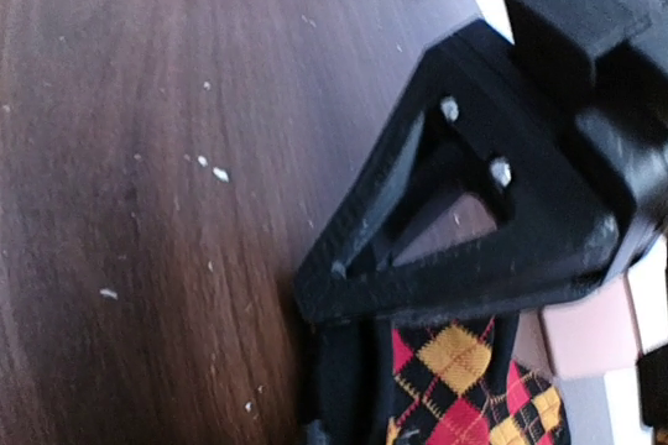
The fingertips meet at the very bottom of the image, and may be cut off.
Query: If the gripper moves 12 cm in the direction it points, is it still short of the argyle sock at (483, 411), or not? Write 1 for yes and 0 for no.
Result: 0
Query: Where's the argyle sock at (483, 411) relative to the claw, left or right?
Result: right
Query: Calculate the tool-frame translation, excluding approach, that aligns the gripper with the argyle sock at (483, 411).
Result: 6.4 cm to the right, 7.8 cm down
